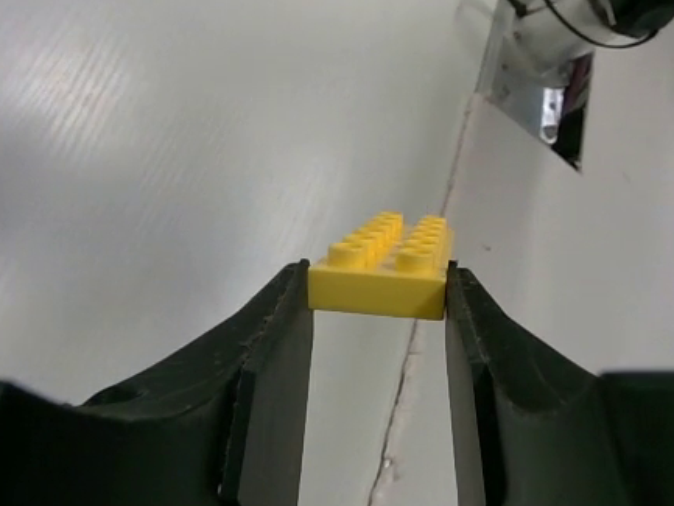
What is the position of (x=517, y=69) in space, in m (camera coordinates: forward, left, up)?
(0.500, -0.155, 0.158)

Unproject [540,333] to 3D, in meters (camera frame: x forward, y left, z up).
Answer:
(0.444, -0.151, -0.060)

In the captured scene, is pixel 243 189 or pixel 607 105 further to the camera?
pixel 607 105

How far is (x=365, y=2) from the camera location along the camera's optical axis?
431 mm

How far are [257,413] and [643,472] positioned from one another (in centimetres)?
6.4

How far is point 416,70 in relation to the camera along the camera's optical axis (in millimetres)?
443

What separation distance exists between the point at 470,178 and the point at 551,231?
9.0 cm

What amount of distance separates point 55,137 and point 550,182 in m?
0.36

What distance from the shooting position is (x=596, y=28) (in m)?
0.45

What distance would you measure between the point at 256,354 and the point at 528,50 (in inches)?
18.88

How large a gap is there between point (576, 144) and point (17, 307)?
0.45 m

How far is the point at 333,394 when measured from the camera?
0.35 metres

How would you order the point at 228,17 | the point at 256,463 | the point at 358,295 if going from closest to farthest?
the point at 256,463
the point at 358,295
the point at 228,17

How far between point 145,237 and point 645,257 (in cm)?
44.2

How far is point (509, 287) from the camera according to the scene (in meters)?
0.44

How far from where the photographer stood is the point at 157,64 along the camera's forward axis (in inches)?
13.32

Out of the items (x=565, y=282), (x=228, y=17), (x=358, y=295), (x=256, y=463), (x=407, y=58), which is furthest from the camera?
(x=565, y=282)

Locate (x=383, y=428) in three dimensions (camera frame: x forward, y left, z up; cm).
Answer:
(36.3, -2.8, -10.2)

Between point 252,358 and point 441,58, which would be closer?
point 252,358

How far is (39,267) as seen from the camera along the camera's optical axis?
29.0 cm

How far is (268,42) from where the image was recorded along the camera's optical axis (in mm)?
380

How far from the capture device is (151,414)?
6.5 centimetres

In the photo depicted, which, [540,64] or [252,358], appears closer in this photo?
[252,358]
